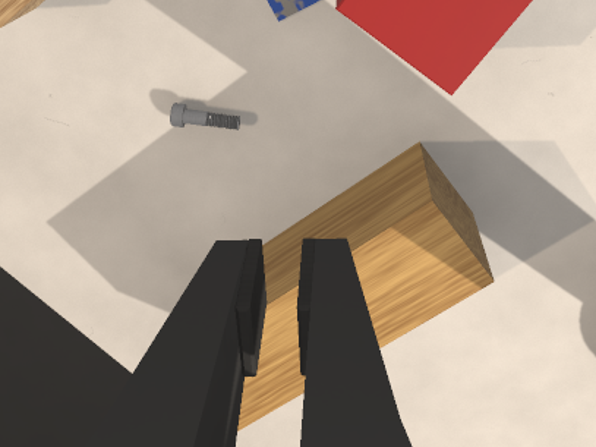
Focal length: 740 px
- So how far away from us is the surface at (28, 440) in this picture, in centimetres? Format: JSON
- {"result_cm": 138.4}
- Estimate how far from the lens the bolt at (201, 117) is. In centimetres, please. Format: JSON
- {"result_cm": 38.4}
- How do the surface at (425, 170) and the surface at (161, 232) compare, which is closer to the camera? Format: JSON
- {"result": "surface at (425, 170)"}
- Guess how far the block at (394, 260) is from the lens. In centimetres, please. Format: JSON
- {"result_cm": 34.6}
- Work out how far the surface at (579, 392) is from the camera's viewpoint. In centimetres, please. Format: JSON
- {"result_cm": 46.7}
